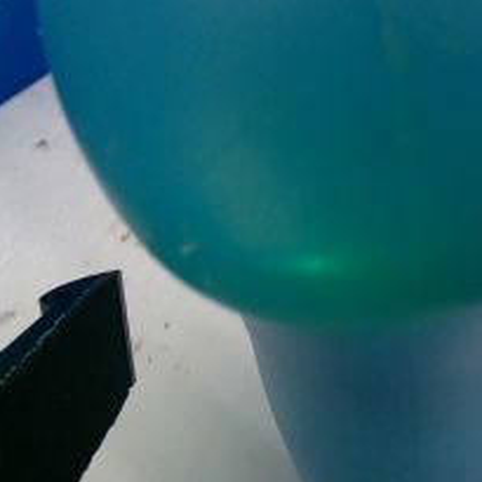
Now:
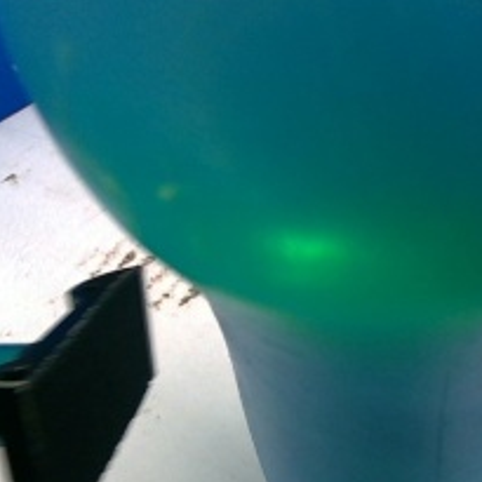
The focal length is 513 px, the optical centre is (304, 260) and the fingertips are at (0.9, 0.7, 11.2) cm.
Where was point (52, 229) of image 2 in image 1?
[84, 194]
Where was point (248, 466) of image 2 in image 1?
[268, 422]
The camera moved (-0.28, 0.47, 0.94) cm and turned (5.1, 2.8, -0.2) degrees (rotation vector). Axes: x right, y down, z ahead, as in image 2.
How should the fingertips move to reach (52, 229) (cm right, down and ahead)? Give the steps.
In image 1: (84, 194)
Lens distortion: small
With the camera's turn undone = (84, 194) rotated by (-5.1, -2.8, 0.2) degrees = (56, 238)
Parallax in y = 238 - 229 = 9 px, too small to triangulate
Estimated depth ≈ 27.4 cm
Right of the camera = (x - centre x) * depth / focal length = (52 - 304) * 27.4 / 513 = -13.5 cm
Down from the camera = (y - centre y) * depth / focal length = (229 - 260) * 27.4 / 513 = -1.7 cm
Offset = (right, down, depth) - fingertips = (-13.5, -1.7, 27.4) - (0.9, 0.7, 11.2) = (-14.4, -2.4, 16.2) cm
Would the fingertips close on that exact spot? no
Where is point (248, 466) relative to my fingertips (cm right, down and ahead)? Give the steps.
In image 1: (268, 422)
Lens distortion: small
With the camera's turn undone = (268, 422) rotated by (-5.1, -2.8, 0.2) degrees = (240, 475)
Parallax in y = 475 - 466 = 9 px, too small to triangulate
Estimated depth ≈ 16.5 cm
Right of the camera = (x - centre x) * depth / focal length = (248 - 304) * 16.5 / 513 = -1.8 cm
Down from the camera = (y - centre y) * depth / focal length = (466 - 260) * 16.5 / 513 = 6.6 cm
Offset = (right, down, depth) - fingertips = (-1.8, 6.6, 16.5) - (0.9, 0.7, 11.2) = (-2.7, 5.9, 5.3) cm
Would the fingertips close on that exact spot? no
